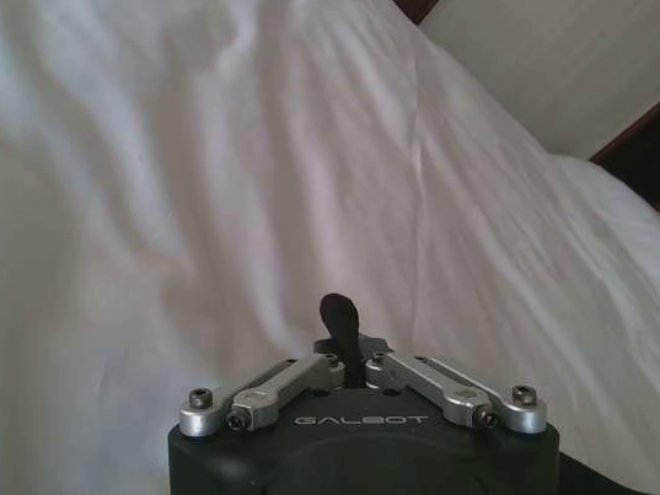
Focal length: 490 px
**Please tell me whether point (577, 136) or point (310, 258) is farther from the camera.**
point (577, 136)

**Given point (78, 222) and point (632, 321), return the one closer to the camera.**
point (78, 222)

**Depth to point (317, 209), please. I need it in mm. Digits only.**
316

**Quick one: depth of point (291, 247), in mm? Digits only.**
275

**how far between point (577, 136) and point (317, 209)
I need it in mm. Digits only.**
3492

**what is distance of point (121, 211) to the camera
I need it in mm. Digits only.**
204

